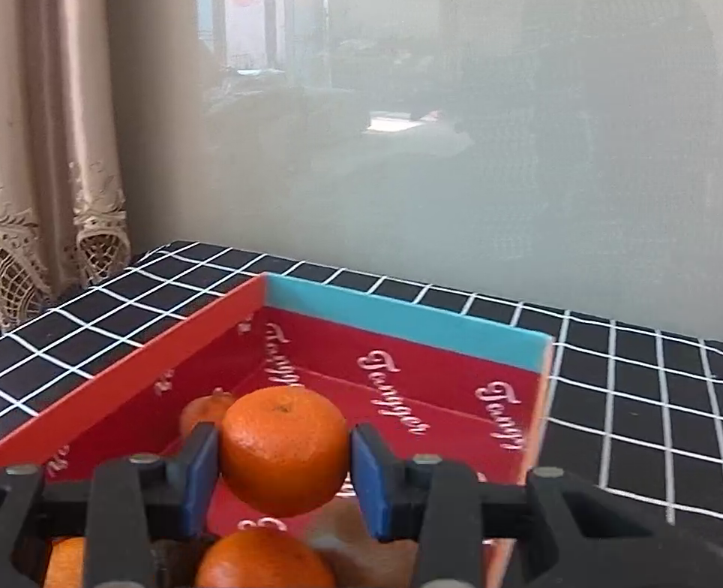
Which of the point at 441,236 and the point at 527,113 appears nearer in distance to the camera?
the point at 527,113

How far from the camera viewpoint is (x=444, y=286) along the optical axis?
46.6 cm

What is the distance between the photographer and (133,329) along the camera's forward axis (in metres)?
0.372

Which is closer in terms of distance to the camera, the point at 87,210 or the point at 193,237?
the point at 87,210

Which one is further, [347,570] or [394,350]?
[394,350]

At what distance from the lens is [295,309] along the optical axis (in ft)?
1.051

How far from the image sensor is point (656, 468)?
0.860 feet

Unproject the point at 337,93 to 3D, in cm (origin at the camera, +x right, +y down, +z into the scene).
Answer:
(-1.8, -18.2, 48.6)

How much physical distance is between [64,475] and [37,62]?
47.9 cm

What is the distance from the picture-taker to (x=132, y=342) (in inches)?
13.97

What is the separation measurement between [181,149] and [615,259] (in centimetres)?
44.8

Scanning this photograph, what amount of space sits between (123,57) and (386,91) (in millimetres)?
319

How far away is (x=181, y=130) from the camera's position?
56.4 centimetres

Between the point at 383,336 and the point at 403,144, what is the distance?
0.236 meters

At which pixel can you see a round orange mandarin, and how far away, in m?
(285, 448), 0.116 m

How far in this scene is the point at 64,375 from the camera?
0.311 m

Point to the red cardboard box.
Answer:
[448,387]

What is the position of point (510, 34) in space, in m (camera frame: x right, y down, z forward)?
(0.127, -0.209, 0.411)

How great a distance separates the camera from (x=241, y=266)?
1.591ft
